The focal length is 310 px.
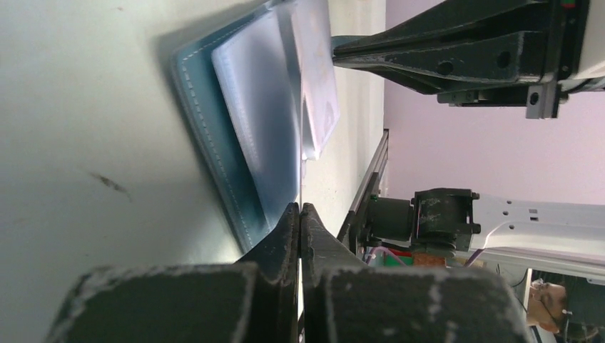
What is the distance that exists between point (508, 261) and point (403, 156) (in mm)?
372

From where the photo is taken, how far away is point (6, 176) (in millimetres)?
63

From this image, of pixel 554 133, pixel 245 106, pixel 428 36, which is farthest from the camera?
pixel 554 133

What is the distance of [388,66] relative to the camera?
0.213 m

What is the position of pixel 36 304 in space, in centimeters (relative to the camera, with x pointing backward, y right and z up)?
(-7.0, -6.2, -3.0)

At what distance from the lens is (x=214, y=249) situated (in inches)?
5.16

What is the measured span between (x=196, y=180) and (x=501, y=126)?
70.9 cm

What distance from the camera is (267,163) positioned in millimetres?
142

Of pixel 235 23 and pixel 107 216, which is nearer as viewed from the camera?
pixel 107 216

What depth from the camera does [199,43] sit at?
10.1 cm

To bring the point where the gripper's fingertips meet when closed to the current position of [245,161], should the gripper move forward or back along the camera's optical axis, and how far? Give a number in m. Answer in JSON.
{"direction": "back", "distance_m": 0.018}

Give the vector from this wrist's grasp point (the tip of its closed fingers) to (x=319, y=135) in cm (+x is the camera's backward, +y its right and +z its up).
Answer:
(-5.3, 1.2, 4.2)

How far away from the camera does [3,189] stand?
0.063 m

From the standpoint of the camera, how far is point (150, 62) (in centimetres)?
9.4

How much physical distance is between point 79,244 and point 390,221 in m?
0.418

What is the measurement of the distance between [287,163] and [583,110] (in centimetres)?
70.3

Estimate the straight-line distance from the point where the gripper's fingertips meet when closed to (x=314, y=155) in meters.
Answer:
0.059

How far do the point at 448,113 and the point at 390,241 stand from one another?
0.362 m

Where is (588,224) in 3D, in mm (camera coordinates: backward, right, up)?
(-354, 332, -61)

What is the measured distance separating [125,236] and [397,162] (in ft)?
2.383

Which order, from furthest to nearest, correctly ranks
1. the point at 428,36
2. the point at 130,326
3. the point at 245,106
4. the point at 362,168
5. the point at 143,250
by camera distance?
the point at 362,168 > the point at 428,36 > the point at 245,106 > the point at 143,250 > the point at 130,326

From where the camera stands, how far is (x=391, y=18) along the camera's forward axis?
628 mm

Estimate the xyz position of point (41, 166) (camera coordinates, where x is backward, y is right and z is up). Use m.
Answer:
(-0.069, -0.059, 0.001)

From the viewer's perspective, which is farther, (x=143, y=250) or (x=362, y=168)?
(x=362, y=168)

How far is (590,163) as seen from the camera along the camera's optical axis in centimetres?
61.9

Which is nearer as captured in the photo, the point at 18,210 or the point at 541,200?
the point at 18,210

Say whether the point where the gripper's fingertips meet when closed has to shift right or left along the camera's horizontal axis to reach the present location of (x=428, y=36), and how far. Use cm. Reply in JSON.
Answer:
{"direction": "right", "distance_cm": 7.3}
